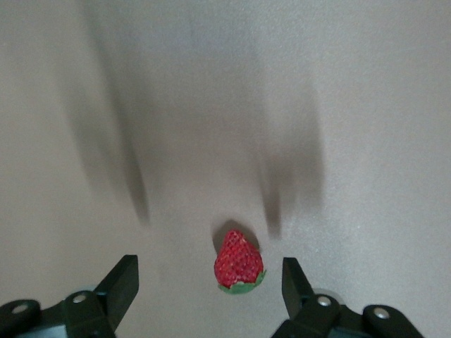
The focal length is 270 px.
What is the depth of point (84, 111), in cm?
16.9
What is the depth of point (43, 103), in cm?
17.2
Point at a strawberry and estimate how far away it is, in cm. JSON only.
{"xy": [238, 264], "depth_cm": 15.9}
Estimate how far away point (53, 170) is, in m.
0.183
